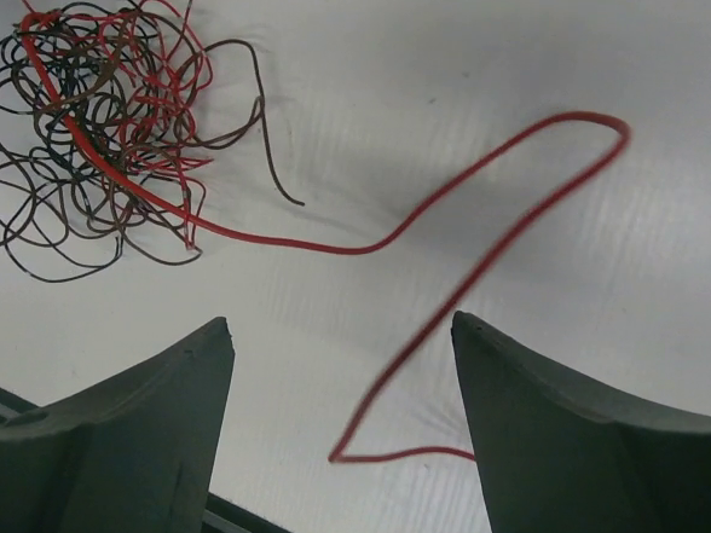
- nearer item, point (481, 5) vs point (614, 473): Point (614, 473)
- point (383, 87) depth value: 22.3 centimetres
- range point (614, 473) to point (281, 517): 28.3 centimetres
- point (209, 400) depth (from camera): 12.1 centimetres
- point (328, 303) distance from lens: 25.5 centimetres
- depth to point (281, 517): 29.7 centimetres
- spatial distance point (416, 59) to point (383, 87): 1.9 centimetres
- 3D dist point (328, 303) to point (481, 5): 15.9 centimetres
